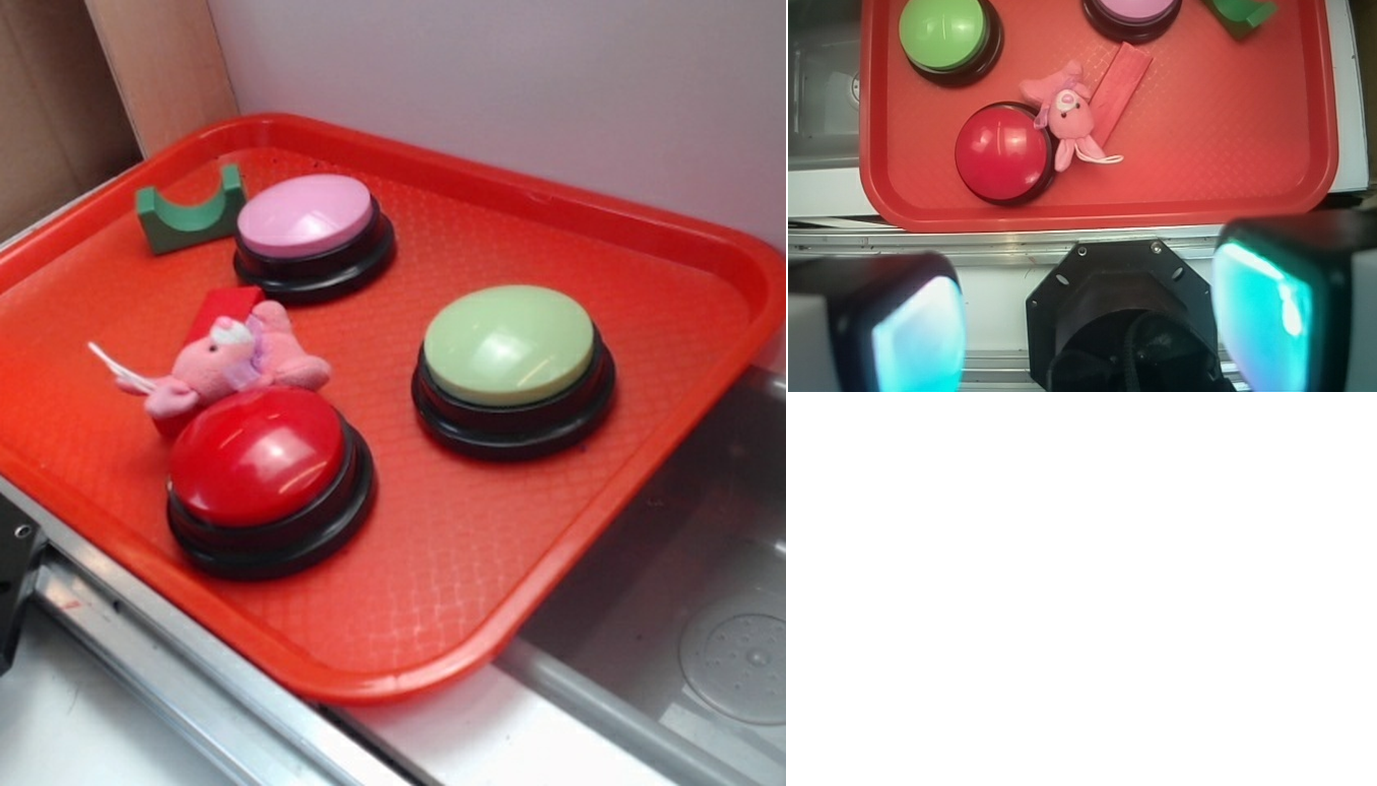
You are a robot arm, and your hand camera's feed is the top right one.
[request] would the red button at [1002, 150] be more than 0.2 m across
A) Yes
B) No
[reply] B
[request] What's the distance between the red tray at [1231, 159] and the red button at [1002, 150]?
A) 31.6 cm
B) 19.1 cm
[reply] B
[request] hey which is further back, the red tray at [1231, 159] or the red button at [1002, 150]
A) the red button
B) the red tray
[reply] B
